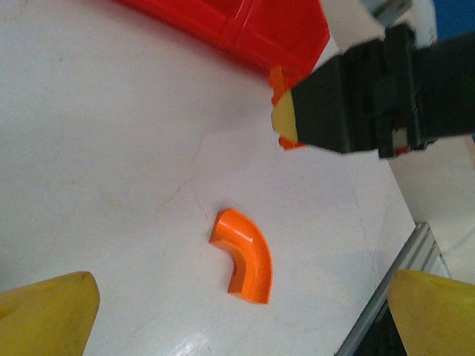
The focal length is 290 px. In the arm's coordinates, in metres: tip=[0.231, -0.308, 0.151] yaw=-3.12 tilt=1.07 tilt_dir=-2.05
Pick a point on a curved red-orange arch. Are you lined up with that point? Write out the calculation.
Curved red-orange arch: at (236, 235)
Going straight down, the gripper lands at: (106, 298)
Offset right in the picture ≈ 0.095 m
Offset up in the picture ≈ 0.052 m
Picture right, in the arm's axes = (cos(yaw), sin(yaw)) = (cos(-3.12), sin(-3.12)) = (-1.000, -0.022)
Picture up, in the arm's axes = (-sin(yaw), cos(yaw)) = (0.022, -1.000)
Move = offset right × picture right + offset up × picture up = 0.095 × (-1.000, -0.022) + 0.052 × (0.022, -1.000) = (-0.094, -0.054) m
Target = tip + move = (0.231, -0.308) + (-0.094, -0.054) = (0.137, -0.362) m
Length of the move = √((-0.094)² + (-0.054)²) = 0.108 m
Lined up (within 0.02 m)? 0.108 ≥ 0.02, so no
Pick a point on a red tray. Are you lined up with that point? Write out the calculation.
Red tray: at (268, 41)
Going straight down, the gripper lands at: (106, 298)
Offset right in the picture ≈ 0.109 m
Offset up in the picture ≈ 0.261 m
Picture right, in the arm's axes = (cos(yaw), sin(yaw)) = (cos(-3.12), sin(-3.12)) = (-1.000, -0.022)
Picture up, in the arm's axes = (-sin(yaw), cos(yaw)) = (0.022, -1.000)
Move = offset right × picture right + offset up × picture up = 0.109 × (-1.000, -0.022) + 0.261 × (0.022, -1.000) = (-0.103, -0.263) m
Target = tip + move = (0.231, -0.308) + (-0.103, -0.263) = (0.128, -0.571) m
Length of the move = √((-0.103)² + (-0.263)²) = 0.282 m
Lined up (within 0.02 m)? 0.282 ≥ 0.02, so no
